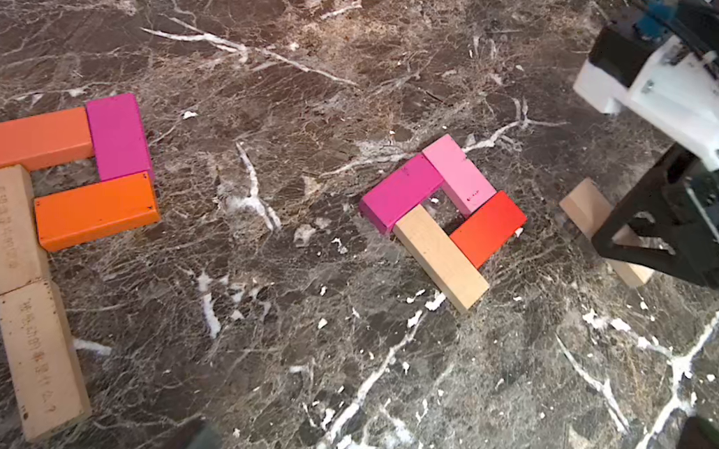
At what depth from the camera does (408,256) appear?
34.2 centimetres

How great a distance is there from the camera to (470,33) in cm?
43.5

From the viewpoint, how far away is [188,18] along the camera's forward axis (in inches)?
15.88

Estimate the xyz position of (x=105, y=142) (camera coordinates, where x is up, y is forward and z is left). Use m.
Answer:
(0.052, 0.337, 0.160)

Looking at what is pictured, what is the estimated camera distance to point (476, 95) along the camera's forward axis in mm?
406

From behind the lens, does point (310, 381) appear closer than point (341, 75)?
Yes

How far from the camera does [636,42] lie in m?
0.22

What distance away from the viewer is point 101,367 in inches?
11.84

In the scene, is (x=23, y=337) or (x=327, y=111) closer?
(x=23, y=337)

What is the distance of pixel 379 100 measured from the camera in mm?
393

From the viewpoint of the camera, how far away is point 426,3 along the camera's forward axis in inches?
17.47

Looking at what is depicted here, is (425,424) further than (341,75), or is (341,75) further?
(341,75)

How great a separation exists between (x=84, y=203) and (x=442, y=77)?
27.8cm

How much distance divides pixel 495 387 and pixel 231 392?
16.3 centimetres

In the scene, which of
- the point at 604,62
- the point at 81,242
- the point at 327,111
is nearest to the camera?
the point at 604,62

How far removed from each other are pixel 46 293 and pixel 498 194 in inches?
11.31

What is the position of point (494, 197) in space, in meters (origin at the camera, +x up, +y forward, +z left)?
(0.020, 0.350, -0.106)

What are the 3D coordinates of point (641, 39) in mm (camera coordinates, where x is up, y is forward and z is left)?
(93, 223, -151)

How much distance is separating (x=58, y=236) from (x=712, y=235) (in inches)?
14.22

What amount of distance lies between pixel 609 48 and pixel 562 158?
16.8cm

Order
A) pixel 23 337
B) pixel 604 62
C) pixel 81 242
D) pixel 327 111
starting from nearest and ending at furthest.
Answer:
pixel 604 62 → pixel 23 337 → pixel 81 242 → pixel 327 111

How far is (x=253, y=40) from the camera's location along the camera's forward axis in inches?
15.83

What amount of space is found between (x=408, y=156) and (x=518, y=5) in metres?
0.23
